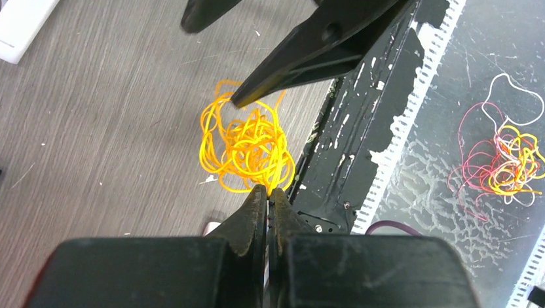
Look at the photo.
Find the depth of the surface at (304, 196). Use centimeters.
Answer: I'd estimate 39.4 centimeters.
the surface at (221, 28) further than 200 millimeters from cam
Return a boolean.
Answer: true
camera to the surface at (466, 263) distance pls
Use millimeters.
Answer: Roughly 474 millimeters from the viewpoint.
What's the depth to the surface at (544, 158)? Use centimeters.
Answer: Around 47.9 centimeters.
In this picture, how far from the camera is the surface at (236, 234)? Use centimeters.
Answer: Its depth is about 8.2 centimeters.
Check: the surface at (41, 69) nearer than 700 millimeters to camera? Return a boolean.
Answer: true
